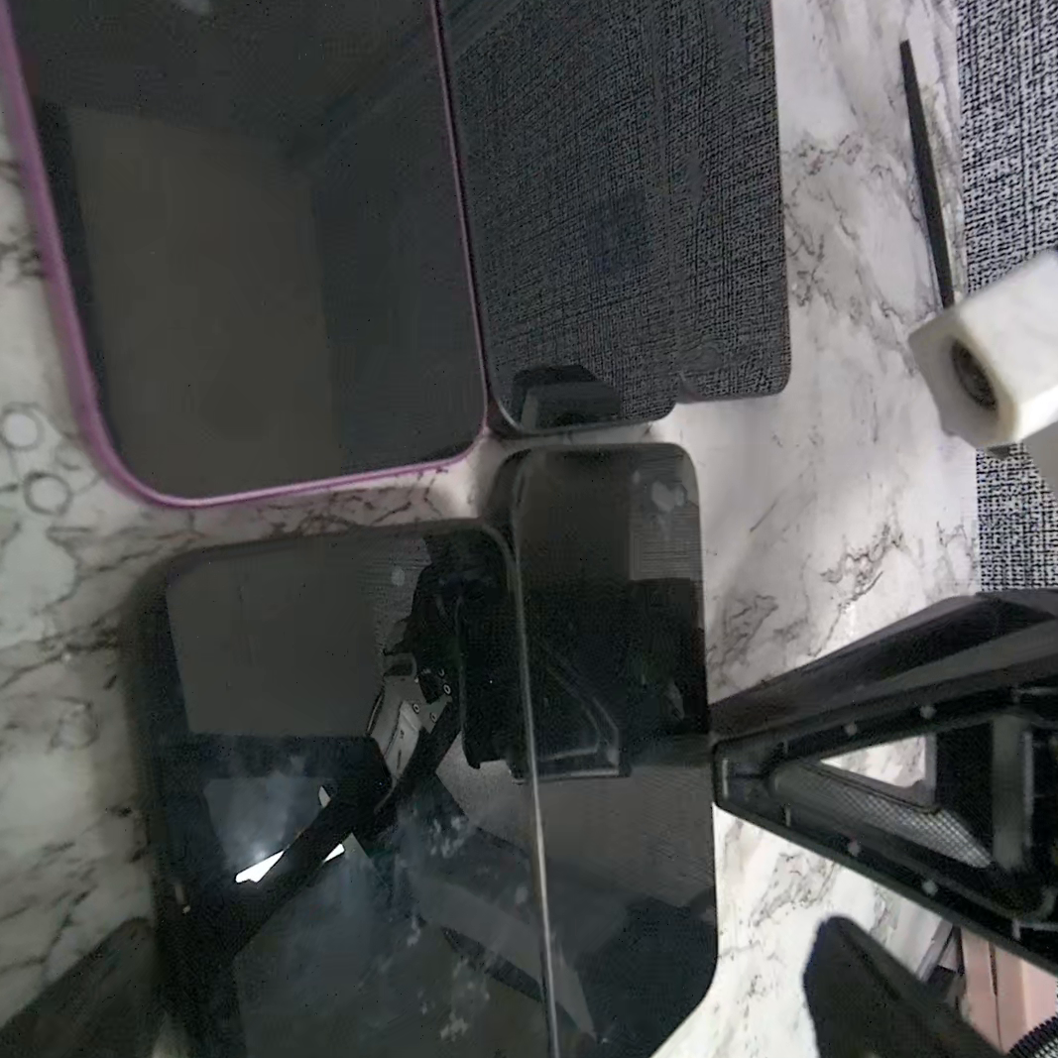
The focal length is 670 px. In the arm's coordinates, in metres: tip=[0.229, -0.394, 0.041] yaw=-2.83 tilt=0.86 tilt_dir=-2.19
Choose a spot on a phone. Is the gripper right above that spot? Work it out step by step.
Phone: pixel (224, 106)
Going straight down, the gripper lands at: (371, 901)
Error right in the picture ≈ -0.025 m
Error up in the picture ≈ 0.115 m
Picture right, in the arm's axes = (cos(yaw), sin(yaw)) = (cos(-2.83), sin(-2.83)) = (-0.952, -0.307)
Picture up, in the arm's axes = (-sin(yaw), cos(yaw)) = (0.307, -0.952)
Move = error right * picture right + error up * picture up = -0.025 * (-0.952, -0.307) + 0.115 * (0.307, -0.952) = (0.059, -0.102) m
Goal = tip + move = (0.229, -0.394) + (0.059, -0.102) = (0.288, -0.496) m
Distance to move = sqrt(0.059^2 + (-0.102)^2) = 0.118 m
Lined up (within 0.02 m)? 0.118 >= 0.02, so no
